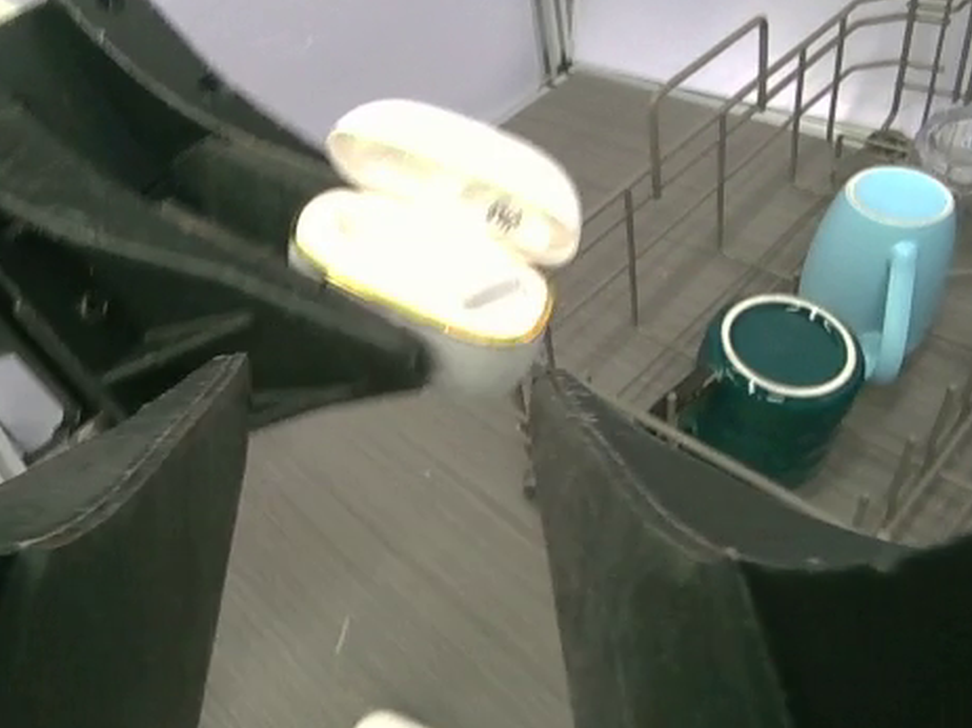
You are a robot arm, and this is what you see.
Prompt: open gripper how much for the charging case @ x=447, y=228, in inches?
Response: 1.9 in

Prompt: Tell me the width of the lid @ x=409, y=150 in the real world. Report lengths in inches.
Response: 0.6 in

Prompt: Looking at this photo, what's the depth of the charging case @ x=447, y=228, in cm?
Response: 15.3 cm

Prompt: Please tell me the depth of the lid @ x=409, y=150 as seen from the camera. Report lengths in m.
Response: 0.153 m

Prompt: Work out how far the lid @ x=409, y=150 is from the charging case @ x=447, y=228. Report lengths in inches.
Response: 0.6 in

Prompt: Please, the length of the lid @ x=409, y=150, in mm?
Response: 49 mm

